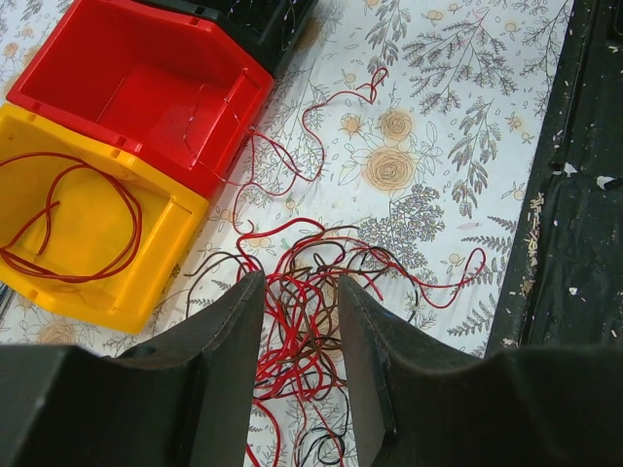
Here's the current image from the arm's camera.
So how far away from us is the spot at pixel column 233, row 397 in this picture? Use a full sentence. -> Along the camera's viewing axis, the spot at pixel column 233, row 397 is 83 millimetres out.
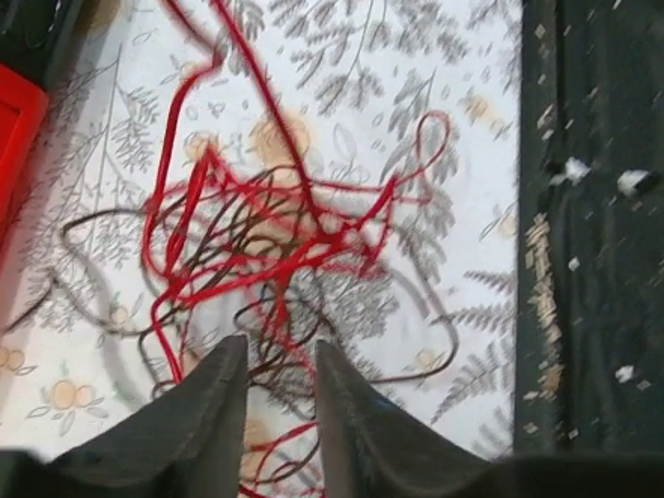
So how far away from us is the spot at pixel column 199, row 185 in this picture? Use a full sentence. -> Along the camera's viewing axis, the spot at pixel column 199, row 185 is 286 millimetres out.
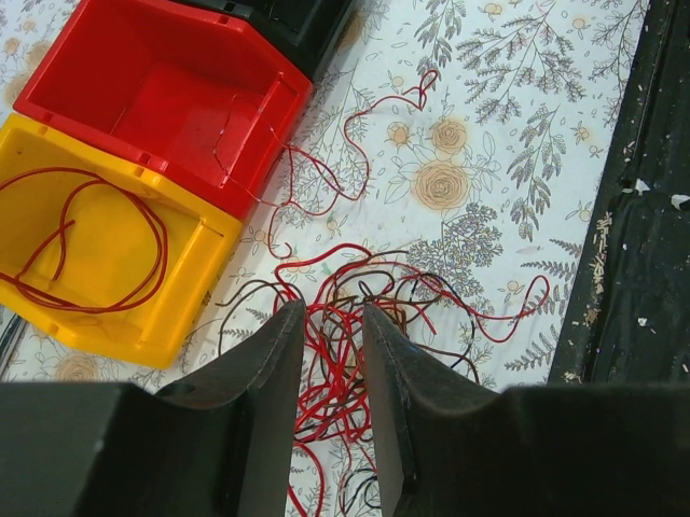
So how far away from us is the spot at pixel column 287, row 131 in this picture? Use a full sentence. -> Along the camera's viewing axis, the spot at pixel column 287, row 131 is 324 millimetres out.
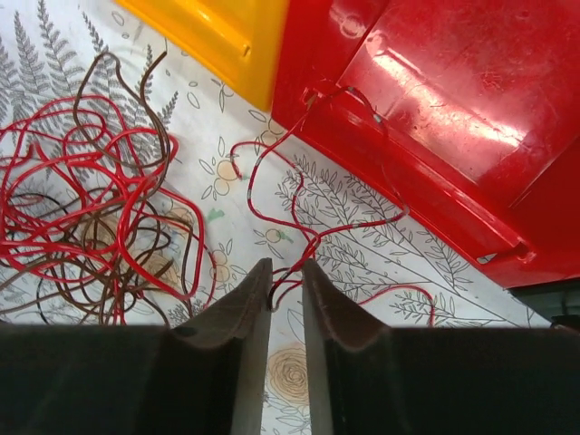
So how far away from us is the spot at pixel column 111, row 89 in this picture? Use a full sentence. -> Along the camera's viewing axis, the spot at pixel column 111, row 89 is 200 millimetres out.
